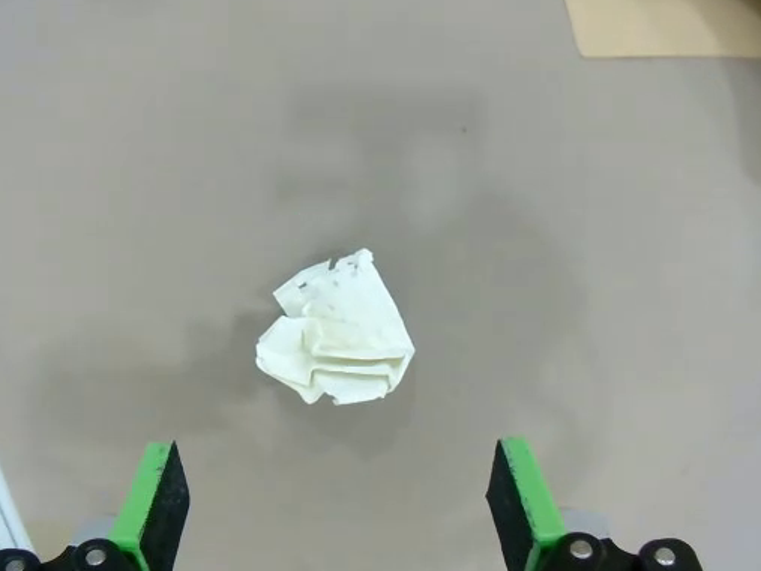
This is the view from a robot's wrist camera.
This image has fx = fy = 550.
> Can you estimate how wide the crumpled paper actually is?
6.0 centimetres
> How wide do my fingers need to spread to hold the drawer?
Drawer not visible
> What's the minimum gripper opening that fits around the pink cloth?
Not in frame
